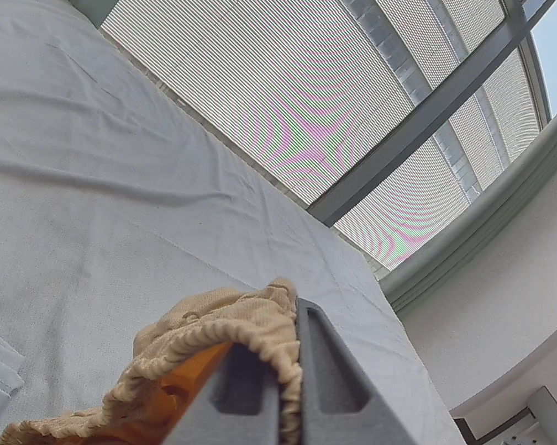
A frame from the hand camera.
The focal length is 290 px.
depth from camera for the spot at pixel (402, 28)
A rough figure will do. -> 107 centimeters.
depth from camera for the spot at pixel (453, 184)
A rough figure will do. -> 161 centimeters.
depth from camera for the spot at pixel (525, 128)
A rough figure will do. -> 156 centimeters.
depth from camera for the spot at pixel (405, 371)
A rough figure will do. -> 93 centimeters.
depth from camera for the spot at pixel (187, 40)
A rough figure will do. -> 93 centimeters.
depth from camera for the spot at pixel (268, 17)
A rough figure will do. -> 94 centimeters.
